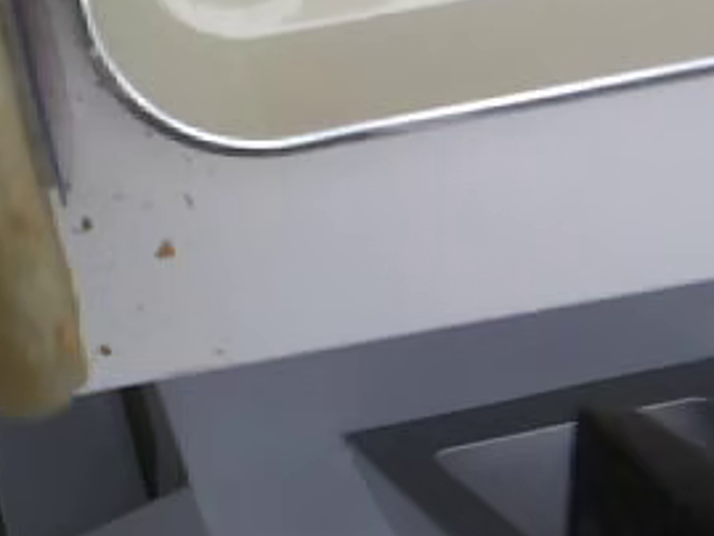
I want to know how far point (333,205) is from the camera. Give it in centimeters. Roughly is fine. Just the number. 25
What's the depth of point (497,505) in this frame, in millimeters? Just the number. 452
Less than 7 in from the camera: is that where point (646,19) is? no
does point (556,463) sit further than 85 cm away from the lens no
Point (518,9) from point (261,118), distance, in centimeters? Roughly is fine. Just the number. 5
